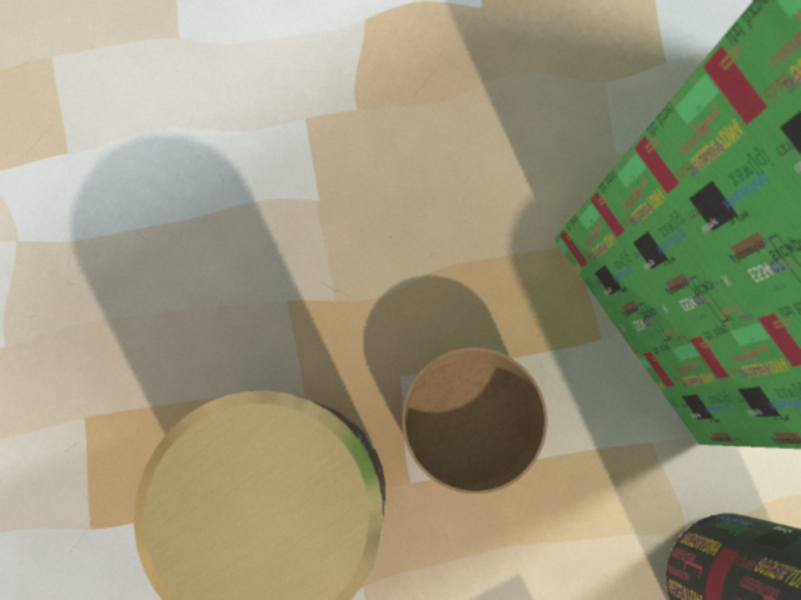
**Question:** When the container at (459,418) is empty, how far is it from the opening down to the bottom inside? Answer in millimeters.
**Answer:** 30mm

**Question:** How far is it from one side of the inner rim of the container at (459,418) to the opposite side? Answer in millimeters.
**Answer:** 53mm

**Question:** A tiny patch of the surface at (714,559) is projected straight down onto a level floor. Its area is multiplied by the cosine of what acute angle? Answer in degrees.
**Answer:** 90 degrees

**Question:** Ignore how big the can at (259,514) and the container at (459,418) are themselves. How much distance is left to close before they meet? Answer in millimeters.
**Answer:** 12mm

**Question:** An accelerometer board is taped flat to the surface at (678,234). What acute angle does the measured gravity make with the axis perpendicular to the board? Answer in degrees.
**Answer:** 90 degrees

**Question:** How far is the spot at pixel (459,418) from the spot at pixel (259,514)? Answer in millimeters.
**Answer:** 130mm

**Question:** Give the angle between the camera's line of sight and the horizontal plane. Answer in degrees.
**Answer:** 82 degrees

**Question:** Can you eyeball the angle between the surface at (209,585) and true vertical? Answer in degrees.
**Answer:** 90 degrees

